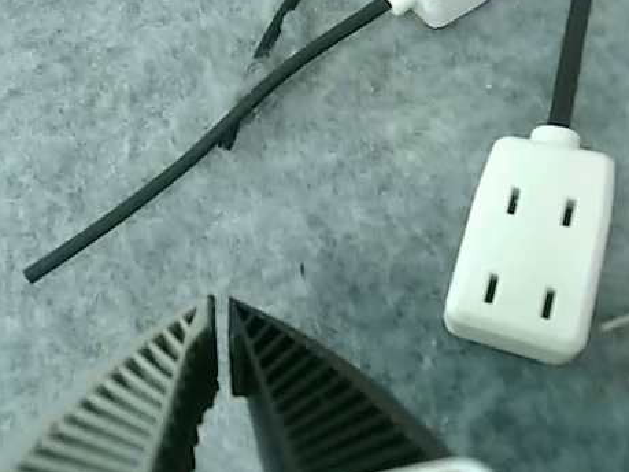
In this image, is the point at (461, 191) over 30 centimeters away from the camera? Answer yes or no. no
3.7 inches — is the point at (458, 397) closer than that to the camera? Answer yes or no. no
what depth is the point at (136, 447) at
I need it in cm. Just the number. 8.6
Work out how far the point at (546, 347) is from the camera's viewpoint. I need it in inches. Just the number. 5.4
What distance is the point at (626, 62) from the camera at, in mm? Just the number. 174
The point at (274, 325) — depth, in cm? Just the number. 11.8
